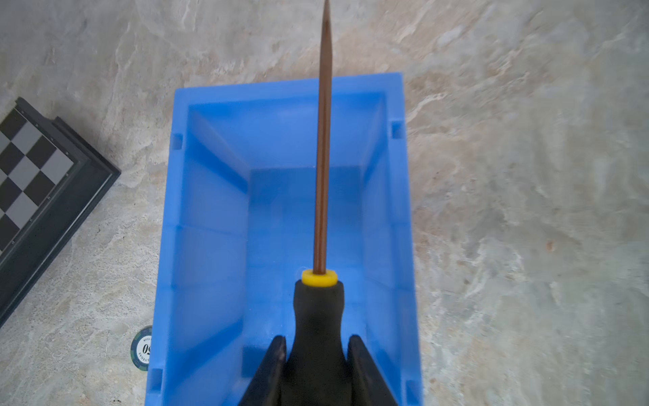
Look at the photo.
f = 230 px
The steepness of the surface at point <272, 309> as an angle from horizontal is 3 degrees.
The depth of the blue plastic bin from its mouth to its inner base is 11 centimeters.
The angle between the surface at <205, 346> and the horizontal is 89 degrees.
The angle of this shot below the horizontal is 78 degrees.
